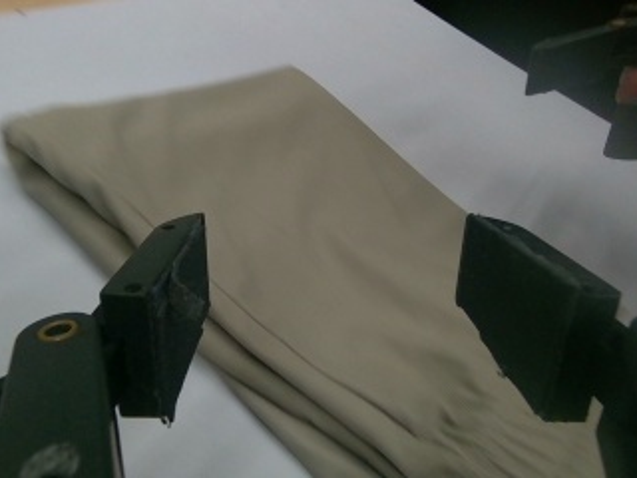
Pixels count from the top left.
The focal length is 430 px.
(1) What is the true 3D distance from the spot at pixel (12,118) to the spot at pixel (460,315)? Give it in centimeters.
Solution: Around 23.8 cm
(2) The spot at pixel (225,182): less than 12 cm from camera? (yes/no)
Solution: No
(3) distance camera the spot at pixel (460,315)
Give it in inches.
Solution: Around 8.7 in
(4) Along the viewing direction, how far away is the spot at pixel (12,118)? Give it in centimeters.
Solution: Around 19.6 cm
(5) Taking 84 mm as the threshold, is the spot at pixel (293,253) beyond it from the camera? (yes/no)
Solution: Yes
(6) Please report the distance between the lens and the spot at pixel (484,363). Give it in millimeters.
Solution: Around 205 mm
